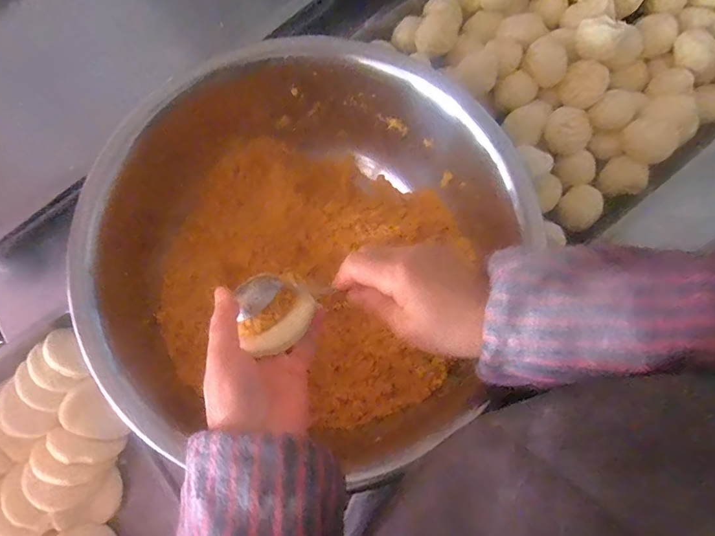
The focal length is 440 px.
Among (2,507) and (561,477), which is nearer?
(561,477)

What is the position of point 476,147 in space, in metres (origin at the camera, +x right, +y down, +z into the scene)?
(0.114, -0.117, 0.444)

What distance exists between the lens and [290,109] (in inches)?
20.58

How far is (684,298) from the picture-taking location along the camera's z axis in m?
0.284

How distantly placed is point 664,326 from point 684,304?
0.017 m

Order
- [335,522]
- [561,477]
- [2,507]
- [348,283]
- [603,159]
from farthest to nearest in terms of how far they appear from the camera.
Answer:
[603,159], [2,507], [348,283], [335,522], [561,477]

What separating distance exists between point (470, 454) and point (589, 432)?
0.068 m

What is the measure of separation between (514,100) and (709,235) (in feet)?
1.002

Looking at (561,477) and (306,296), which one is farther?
(306,296)

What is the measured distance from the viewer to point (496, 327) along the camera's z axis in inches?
11.43

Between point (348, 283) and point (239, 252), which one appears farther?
point (239, 252)

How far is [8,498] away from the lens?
1.329 feet

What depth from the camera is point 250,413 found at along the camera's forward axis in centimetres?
27.9

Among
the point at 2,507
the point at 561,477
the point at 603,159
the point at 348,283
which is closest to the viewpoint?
the point at 561,477

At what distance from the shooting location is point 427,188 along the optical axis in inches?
20.56

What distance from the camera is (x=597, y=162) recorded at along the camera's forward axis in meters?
0.547

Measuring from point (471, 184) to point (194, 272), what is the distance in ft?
1.039

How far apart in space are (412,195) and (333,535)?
0.376 m

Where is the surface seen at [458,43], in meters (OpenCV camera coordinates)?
(0.123, -0.280, 0.562)

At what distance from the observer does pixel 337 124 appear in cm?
52.6

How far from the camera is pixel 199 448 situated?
26.5 centimetres

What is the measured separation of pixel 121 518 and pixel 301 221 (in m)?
0.381

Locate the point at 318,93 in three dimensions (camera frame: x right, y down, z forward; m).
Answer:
(-0.045, -0.198, 0.496)
